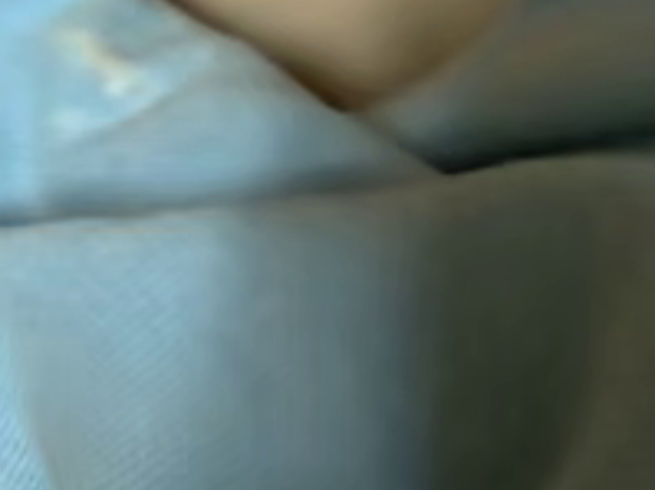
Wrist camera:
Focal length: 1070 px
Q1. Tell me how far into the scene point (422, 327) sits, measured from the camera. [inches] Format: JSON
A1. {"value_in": 4}

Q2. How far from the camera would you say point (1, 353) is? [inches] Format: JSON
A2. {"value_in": 4}

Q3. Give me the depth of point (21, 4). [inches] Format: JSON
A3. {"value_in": 4}

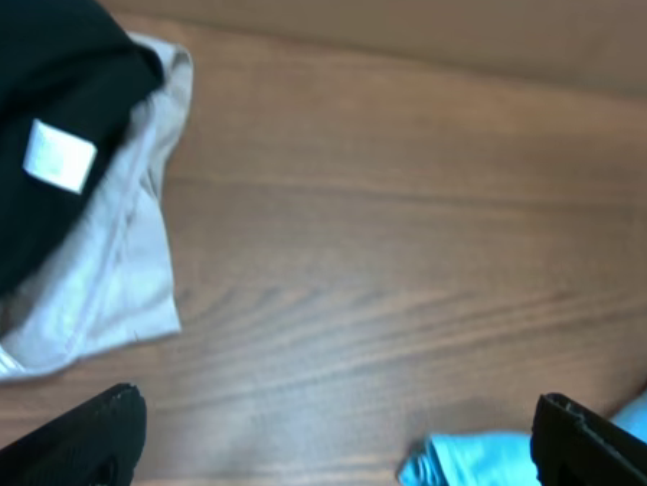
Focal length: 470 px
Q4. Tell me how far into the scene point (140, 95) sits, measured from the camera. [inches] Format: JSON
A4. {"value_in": 11}

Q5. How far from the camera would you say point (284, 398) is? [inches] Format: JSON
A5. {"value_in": 13}

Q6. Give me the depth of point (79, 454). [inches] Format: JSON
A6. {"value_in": 3}

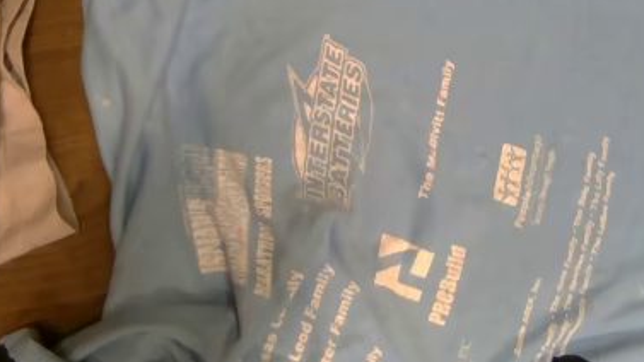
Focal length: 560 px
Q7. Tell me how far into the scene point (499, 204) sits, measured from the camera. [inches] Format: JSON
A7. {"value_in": 16}

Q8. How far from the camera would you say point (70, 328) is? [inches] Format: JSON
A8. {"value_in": 14}

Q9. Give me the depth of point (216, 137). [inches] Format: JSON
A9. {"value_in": 15}

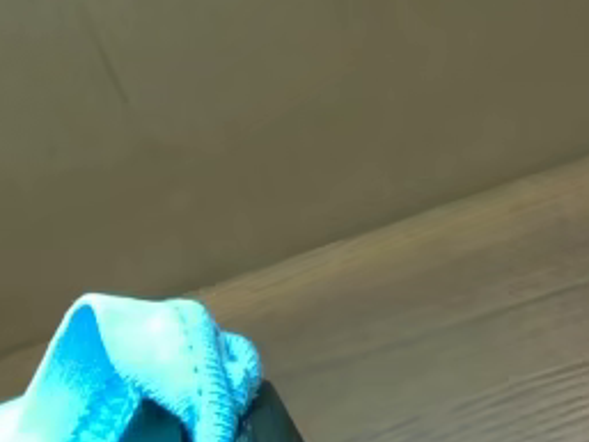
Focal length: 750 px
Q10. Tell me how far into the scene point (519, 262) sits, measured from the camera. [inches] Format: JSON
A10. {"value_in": 33}

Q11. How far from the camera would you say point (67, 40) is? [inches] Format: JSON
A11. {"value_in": 28}

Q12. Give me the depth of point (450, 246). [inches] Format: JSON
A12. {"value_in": 35}

